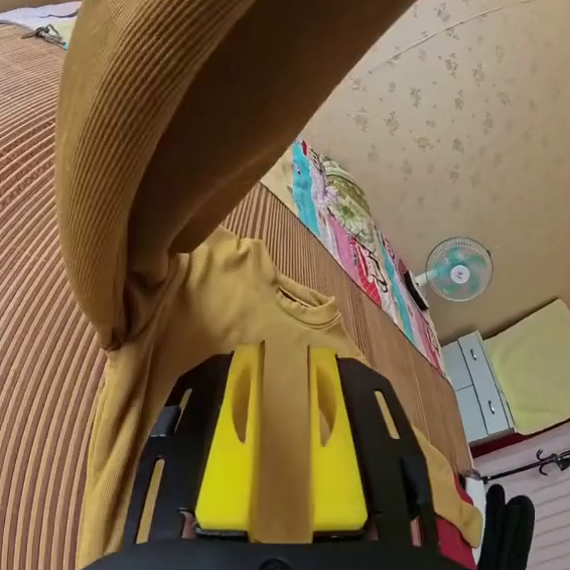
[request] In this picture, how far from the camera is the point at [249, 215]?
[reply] 63.4 centimeters
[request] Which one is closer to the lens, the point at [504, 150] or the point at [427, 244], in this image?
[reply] the point at [504, 150]
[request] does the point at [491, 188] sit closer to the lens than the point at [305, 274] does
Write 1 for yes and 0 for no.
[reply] 0
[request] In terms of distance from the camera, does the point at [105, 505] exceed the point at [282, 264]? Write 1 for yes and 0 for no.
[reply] 0
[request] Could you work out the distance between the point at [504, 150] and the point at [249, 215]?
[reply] 163.7 centimeters
